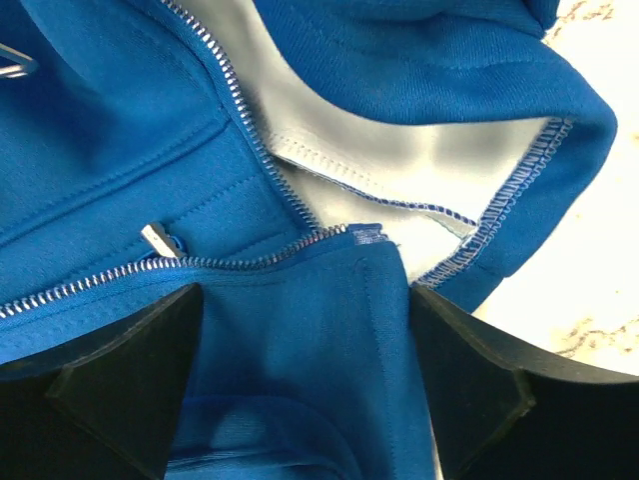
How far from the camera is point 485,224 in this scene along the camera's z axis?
13.7 centimetres

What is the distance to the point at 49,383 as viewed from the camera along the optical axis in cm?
6.7

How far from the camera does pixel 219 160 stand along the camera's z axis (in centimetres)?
14.2

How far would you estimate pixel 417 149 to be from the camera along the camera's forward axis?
143 millimetres

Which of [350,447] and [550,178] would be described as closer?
[550,178]

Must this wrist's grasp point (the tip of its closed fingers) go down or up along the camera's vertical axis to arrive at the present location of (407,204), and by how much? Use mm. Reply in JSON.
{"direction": "up", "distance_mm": 34}

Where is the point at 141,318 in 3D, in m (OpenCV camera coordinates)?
(-0.050, 0.020, 0.108)

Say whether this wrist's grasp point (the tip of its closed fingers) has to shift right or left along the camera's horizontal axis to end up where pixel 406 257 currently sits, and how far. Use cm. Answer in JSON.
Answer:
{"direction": "right", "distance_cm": 3.9}

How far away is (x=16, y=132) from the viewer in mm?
133

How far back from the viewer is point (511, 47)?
4.23 inches

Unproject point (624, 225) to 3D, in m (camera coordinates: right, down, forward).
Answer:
(0.104, -0.007, 0.133)

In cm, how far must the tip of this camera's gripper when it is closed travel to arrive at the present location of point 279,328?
1.7

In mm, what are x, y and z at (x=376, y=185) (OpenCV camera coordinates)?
(20, -22, 148)

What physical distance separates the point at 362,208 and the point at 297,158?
0.03m

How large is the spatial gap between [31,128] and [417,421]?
17.9 centimetres

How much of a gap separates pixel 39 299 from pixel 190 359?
0.06m

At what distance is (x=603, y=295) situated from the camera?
138 mm

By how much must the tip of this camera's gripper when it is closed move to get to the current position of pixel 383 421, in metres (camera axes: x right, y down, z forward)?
(0.030, 0.049, 0.001)

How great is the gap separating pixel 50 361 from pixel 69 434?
0.59 inches

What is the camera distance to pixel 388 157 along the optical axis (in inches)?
5.75

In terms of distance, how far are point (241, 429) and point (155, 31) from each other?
0.14m

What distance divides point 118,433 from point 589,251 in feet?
0.51

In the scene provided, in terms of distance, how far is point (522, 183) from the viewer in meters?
0.13
